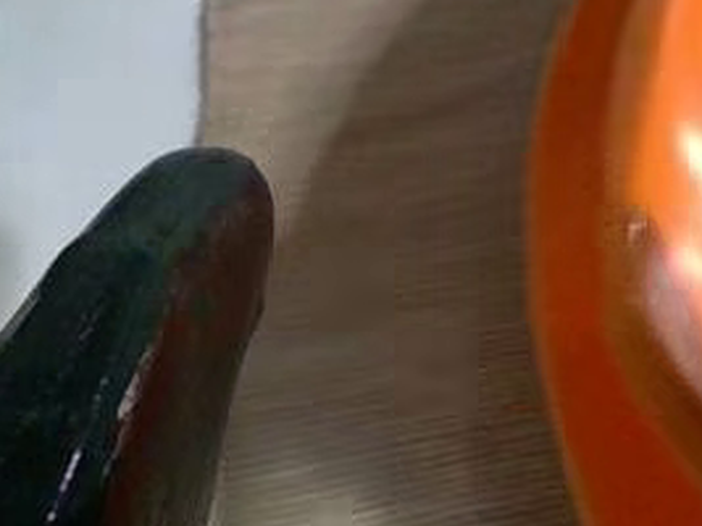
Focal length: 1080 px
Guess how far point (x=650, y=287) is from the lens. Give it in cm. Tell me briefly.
The z-distance from the camera to point (x=650, y=287) is 11.3 centimeters.
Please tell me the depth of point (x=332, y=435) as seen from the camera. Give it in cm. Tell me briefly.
The distance from the camera to point (x=332, y=435) is 18.0 centimeters.
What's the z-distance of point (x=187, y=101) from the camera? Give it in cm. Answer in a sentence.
From the look of it, point (x=187, y=101) is 22.7 centimeters from the camera.
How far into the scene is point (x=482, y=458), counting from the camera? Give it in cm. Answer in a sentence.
The estimated depth of point (x=482, y=458) from the camera is 17.4 centimeters.
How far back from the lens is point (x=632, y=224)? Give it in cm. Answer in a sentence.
From the viewpoint of this photo, point (x=632, y=224) is 11.6 centimeters away.
